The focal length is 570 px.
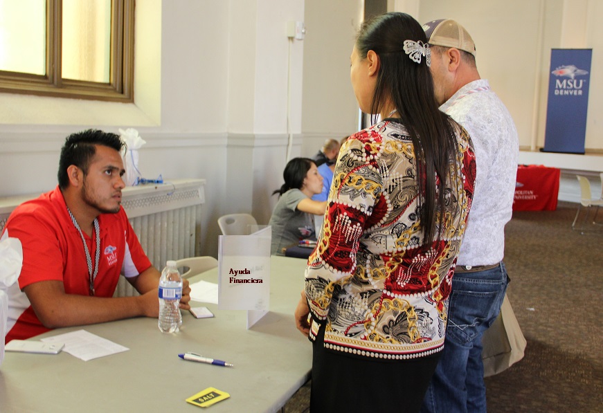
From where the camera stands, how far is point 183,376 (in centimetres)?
146

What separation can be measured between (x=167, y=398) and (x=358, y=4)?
753 centimetres

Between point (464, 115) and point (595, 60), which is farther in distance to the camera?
point (595, 60)

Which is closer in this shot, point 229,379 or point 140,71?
point 229,379

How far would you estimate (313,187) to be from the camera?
4.21 meters

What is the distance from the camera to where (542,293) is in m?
5.05

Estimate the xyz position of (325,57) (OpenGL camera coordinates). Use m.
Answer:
(0.31, 1.89, -7.23)

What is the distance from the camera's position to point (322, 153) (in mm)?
5773

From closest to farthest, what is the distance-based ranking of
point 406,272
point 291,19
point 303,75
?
point 406,272, point 291,19, point 303,75

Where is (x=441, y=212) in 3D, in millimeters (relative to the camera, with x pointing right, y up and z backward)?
(322, -13, -1318)

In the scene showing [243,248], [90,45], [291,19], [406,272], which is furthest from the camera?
[291,19]

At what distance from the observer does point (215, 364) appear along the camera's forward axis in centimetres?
154

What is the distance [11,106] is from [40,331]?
1.39 metres

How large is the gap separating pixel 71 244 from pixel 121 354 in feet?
1.94

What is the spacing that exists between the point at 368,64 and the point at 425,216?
39 cm

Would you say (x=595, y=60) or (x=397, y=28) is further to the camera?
(x=595, y=60)

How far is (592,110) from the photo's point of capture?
11.1 metres

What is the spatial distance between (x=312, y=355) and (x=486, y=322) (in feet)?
2.08

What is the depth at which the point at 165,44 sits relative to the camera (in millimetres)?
3771

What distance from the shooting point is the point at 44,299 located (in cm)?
179

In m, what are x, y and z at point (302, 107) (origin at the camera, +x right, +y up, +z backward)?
(0.02, 1.20, -6.94)

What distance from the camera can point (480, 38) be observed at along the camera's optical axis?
1219 centimetres

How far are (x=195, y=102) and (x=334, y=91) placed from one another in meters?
3.69
